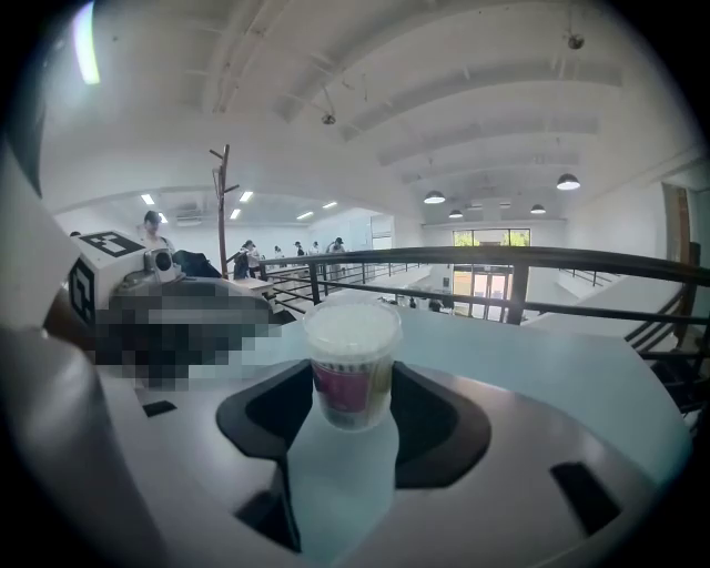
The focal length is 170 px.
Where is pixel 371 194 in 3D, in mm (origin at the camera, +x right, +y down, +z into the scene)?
(492, -2469, 4473)

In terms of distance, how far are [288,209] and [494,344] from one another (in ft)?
20.919

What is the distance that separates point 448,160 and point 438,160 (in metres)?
0.268

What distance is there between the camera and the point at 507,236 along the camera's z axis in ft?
15.071

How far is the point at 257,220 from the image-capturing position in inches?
199.80

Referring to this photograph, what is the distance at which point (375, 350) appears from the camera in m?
0.075

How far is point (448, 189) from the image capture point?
4.706m

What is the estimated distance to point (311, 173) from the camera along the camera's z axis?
324.2cm

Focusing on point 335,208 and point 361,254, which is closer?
point 361,254

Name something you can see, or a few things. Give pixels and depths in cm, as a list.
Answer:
- container (353, 361): 7.3 cm

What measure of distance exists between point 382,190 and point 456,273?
4321mm

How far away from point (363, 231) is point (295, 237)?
8.043 feet

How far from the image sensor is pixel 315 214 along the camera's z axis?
5857mm

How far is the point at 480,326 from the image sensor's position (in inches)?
19.53

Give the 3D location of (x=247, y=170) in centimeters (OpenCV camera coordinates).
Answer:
(-194.7, -203.7, 244.9)

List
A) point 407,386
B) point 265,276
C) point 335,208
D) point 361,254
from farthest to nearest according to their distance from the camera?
point 335,208
point 265,276
point 361,254
point 407,386

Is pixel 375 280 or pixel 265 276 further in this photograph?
pixel 375 280

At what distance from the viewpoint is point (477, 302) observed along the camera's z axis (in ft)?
2.127
